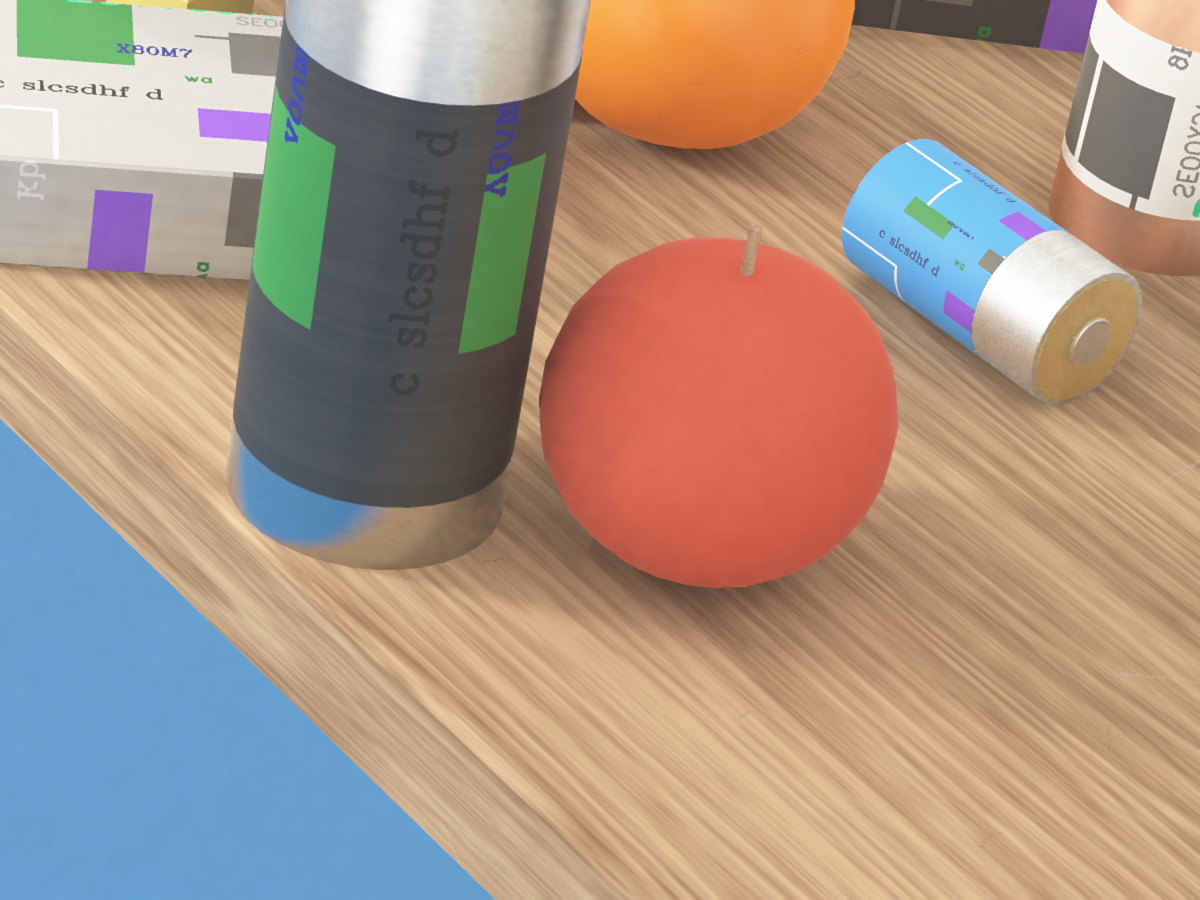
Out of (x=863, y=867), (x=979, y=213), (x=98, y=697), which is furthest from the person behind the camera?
(x=98, y=697)

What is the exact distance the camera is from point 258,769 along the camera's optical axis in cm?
201.5

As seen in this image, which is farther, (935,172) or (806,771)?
(935,172)

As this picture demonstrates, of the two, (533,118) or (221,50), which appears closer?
(533,118)

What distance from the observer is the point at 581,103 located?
980mm

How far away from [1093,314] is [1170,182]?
6.4cm

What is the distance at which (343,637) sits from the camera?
0.823 meters

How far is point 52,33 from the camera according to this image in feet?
3.076

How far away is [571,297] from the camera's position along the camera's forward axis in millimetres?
931

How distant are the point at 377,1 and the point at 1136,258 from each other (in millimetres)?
265

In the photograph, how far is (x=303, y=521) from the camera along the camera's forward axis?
0.834m

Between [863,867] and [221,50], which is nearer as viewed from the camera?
[863,867]

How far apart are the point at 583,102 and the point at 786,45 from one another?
0.166ft

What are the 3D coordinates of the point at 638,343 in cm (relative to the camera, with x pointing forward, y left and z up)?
(81.5, -0.7, 2.0)

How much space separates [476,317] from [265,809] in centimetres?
120.5

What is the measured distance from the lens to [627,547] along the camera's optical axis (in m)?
0.828

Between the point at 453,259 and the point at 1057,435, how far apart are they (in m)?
0.174

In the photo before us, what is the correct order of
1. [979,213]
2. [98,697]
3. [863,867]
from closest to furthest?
[863,867], [979,213], [98,697]

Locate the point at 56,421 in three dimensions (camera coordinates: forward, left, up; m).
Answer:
(0.891, 0.113, 0.006)

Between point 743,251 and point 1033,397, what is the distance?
11.8 cm

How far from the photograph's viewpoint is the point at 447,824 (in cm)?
81.1

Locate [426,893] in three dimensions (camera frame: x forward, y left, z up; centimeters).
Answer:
(196.0, 7.9, -20.2)

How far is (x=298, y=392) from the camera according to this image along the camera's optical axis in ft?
2.689
